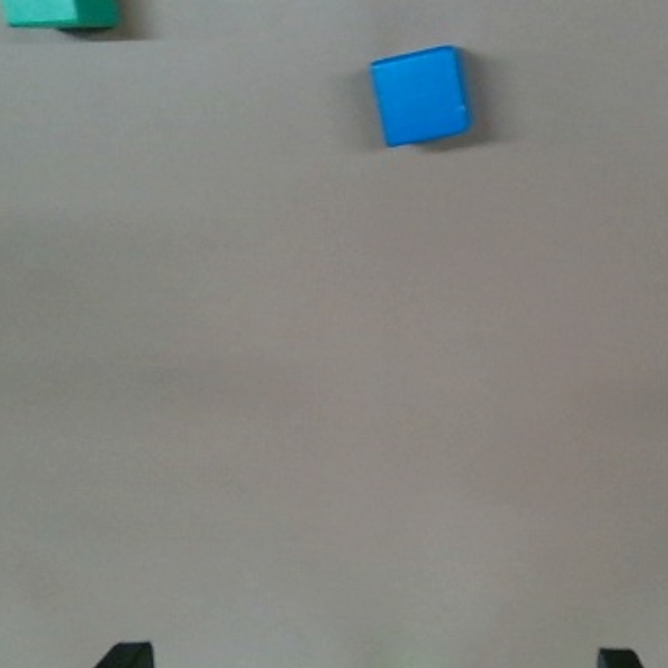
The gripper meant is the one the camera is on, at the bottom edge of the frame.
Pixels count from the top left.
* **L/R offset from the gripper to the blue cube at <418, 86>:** 0.2 inches to the right
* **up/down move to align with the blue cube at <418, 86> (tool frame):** 8.1 inches up
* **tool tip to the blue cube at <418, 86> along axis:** 12.0 inches
